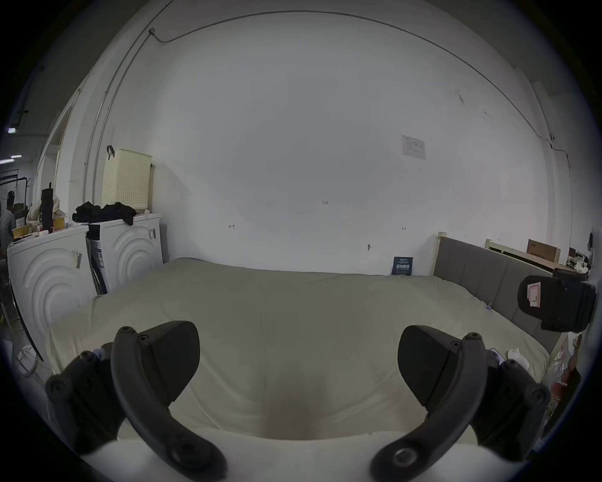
[request] How far is the surface at 291,287 to the surface at 278,348?
[reply] 17.4 inches.
[request] what is distance of the surface at 278,348 to the camera
[reply] 18.5 inches.
[request] How far back from the lens is the surface at 197,324?
[reply] 20.1 inches.
